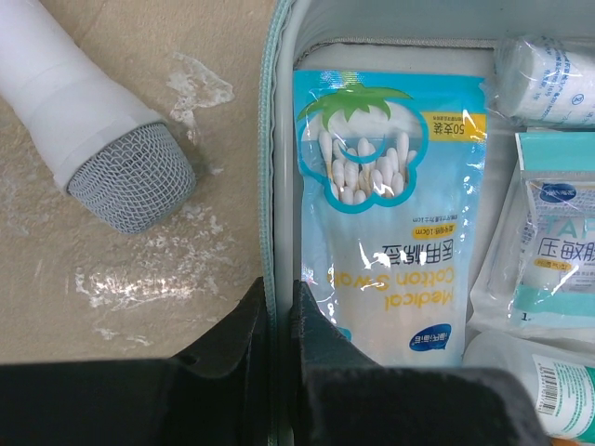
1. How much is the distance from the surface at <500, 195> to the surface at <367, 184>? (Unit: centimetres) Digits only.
7.2
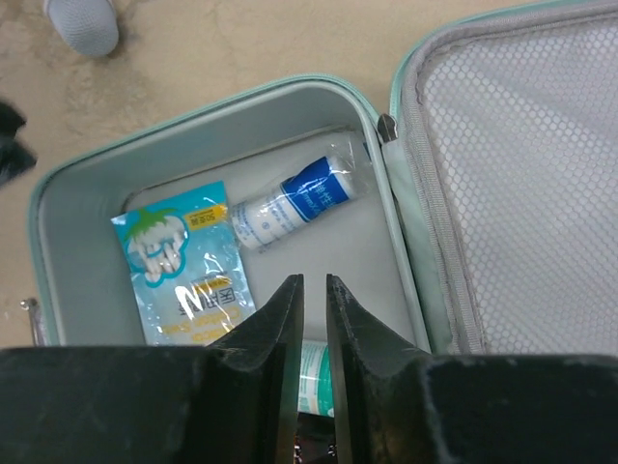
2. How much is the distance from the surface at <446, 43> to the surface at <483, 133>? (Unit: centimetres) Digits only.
4.7
